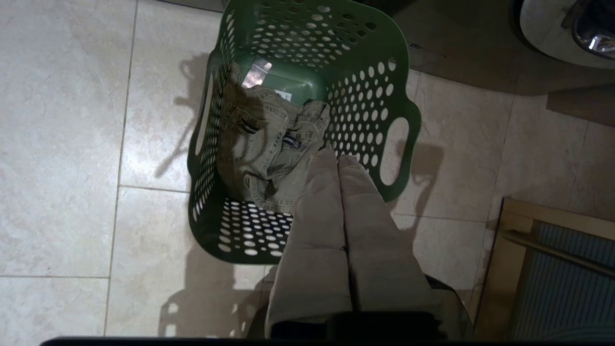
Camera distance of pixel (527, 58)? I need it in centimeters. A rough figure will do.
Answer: 65 cm
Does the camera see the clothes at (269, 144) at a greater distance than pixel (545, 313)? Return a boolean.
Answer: false
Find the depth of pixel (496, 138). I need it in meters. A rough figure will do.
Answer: 1.00 m
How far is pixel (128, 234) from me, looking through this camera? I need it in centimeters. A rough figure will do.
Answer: 69 cm
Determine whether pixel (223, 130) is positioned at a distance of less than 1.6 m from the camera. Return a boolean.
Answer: true
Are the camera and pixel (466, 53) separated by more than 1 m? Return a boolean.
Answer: false
